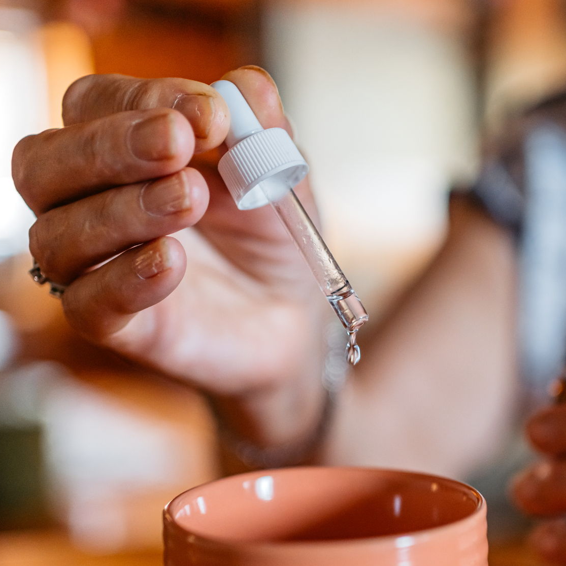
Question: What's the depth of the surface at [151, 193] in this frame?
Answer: ~31.2 centimeters

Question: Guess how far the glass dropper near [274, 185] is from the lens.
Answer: ~33.8 centimeters

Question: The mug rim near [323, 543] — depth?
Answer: ~25.0 centimeters

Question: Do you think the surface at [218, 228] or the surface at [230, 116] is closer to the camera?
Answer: the surface at [230, 116]

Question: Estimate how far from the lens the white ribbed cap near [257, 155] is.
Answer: ~31.2 centimeters

